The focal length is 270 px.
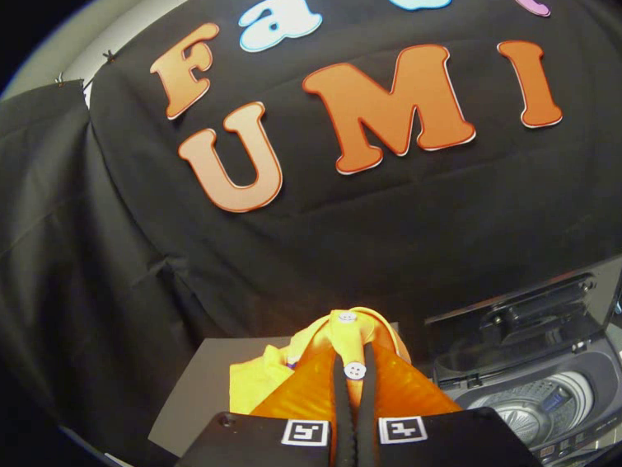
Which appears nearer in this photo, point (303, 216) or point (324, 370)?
point (324, 370)

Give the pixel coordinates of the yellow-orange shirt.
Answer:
(331,344)

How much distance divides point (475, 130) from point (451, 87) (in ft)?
0.50

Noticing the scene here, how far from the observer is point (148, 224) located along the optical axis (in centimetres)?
87.7

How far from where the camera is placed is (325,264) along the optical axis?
83.4 centimetres

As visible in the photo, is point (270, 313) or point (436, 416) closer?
point (436, 416)

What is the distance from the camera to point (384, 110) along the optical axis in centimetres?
58.8

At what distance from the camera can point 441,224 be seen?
700 millimetres

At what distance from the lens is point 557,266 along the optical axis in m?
0.66

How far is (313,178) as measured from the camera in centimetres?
71.2

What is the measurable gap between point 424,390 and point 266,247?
79.1cm

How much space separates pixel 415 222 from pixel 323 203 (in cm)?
27.0

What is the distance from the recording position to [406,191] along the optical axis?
0.68 m

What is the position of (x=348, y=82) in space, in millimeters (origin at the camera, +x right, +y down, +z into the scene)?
(77, -441, 570)

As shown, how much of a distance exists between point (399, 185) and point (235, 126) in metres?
0.50

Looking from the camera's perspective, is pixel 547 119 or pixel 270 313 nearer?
pixel 547 119

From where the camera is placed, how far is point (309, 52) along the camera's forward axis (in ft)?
1.80

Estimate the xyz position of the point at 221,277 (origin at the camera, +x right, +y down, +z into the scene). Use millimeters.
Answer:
(-344, 187, 953)
